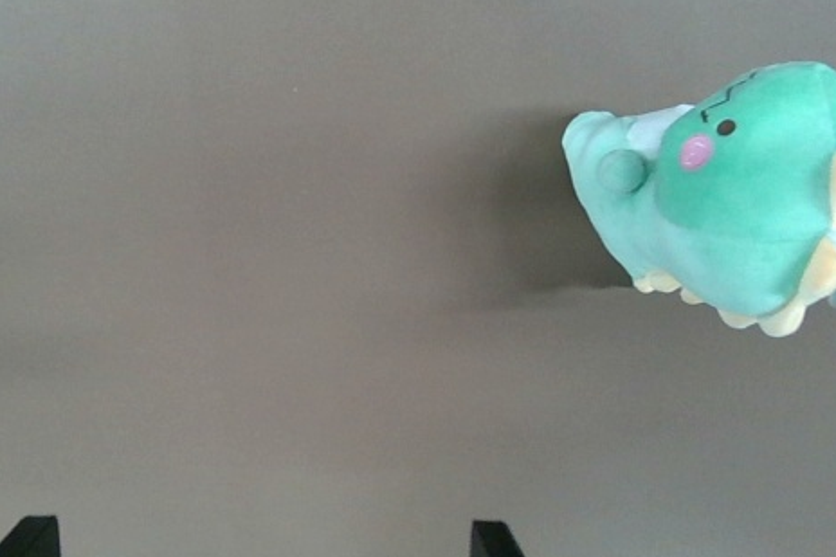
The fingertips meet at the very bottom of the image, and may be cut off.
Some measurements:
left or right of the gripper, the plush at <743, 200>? right
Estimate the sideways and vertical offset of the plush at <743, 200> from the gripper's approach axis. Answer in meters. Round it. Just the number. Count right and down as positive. 0.21, -0.08
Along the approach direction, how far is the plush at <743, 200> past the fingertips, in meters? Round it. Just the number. 0.17
